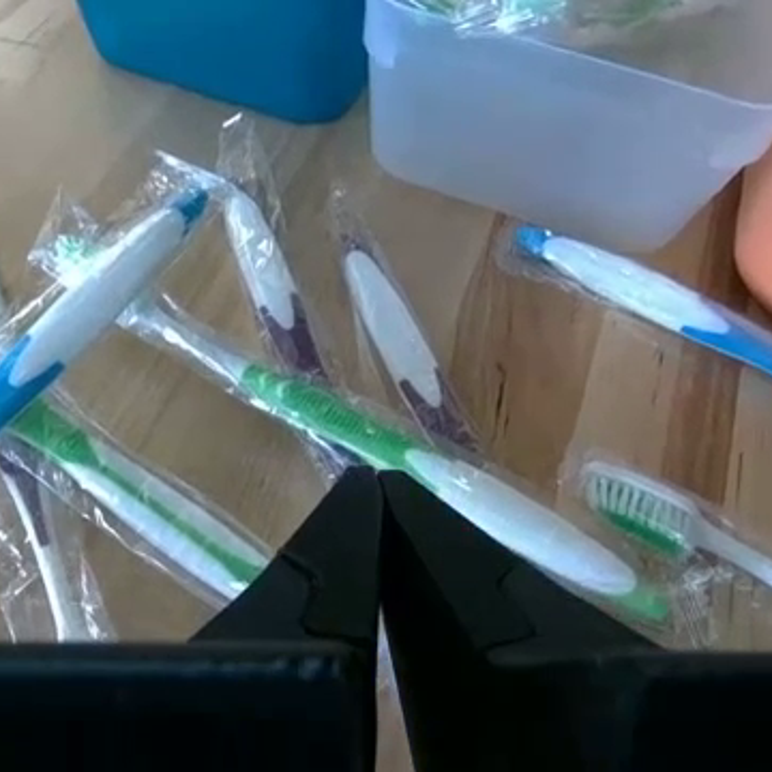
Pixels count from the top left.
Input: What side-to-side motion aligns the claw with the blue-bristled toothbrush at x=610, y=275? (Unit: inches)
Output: 3.4 in right.
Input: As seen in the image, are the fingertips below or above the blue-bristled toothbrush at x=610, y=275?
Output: Below.
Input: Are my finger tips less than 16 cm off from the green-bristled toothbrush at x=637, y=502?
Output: Yes.
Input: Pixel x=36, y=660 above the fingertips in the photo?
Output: No.
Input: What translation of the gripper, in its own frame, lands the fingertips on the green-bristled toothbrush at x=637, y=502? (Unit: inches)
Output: 2.9 in right / 1.3 in down / 2.4 in forward.
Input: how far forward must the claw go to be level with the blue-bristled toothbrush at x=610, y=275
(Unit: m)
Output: Around 0.126 m.
